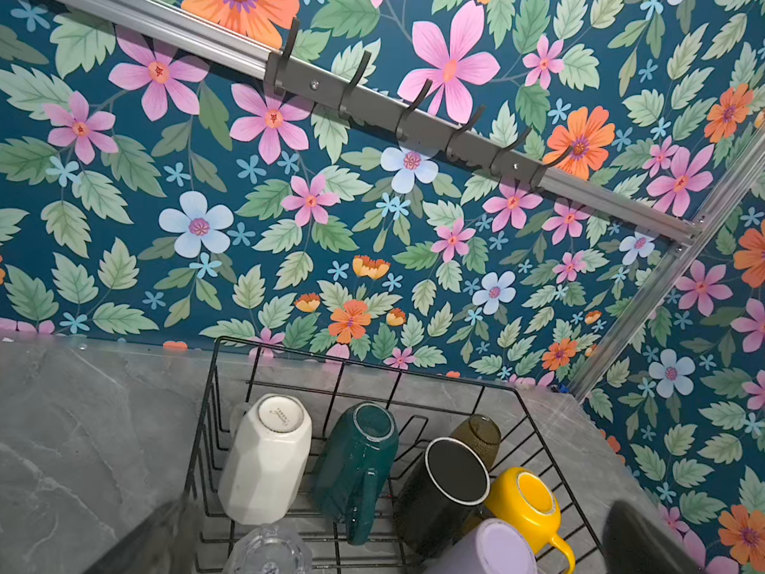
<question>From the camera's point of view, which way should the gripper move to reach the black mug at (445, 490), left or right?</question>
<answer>Right</answer>
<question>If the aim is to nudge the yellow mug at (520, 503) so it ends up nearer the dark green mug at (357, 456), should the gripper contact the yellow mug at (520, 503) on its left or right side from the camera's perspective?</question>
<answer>Right</answer>
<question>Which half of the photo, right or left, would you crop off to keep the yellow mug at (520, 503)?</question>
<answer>Left</answer>
